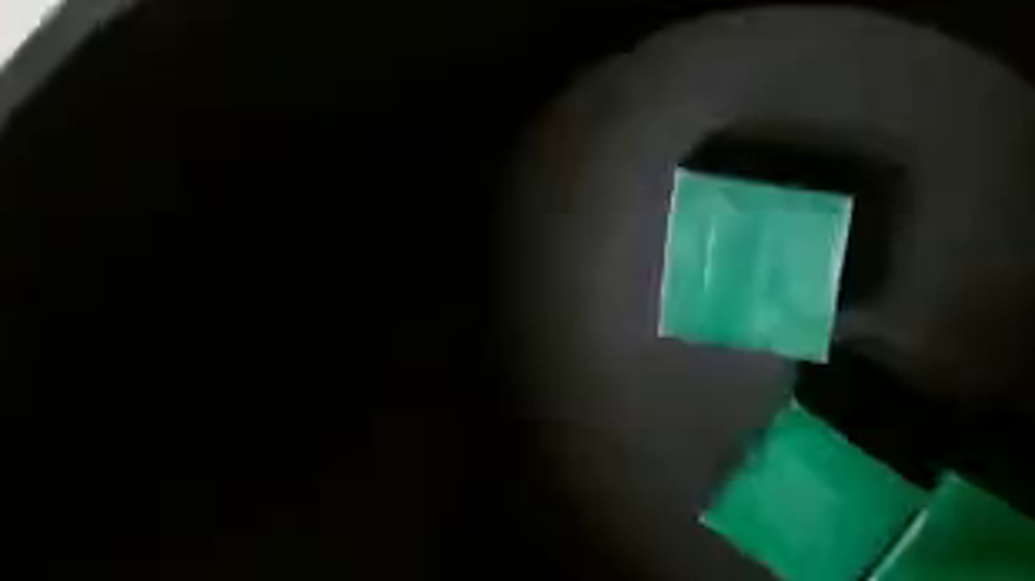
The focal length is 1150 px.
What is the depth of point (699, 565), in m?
0.187
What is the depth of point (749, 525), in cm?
16.1
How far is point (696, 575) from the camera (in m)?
0.188
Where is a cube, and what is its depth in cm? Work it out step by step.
Position in the image: (749, 245)
Endpoints: (666, 251), (841, 279)
Span in pixels = sqrt((841 - 666)^2 + (279 - 251)^2) = 177 px
Actual span: about 2.3 cm
Depth = focal length * actual span / span in pixels = 1150 * 2.3 / 177 = 14.9 cm
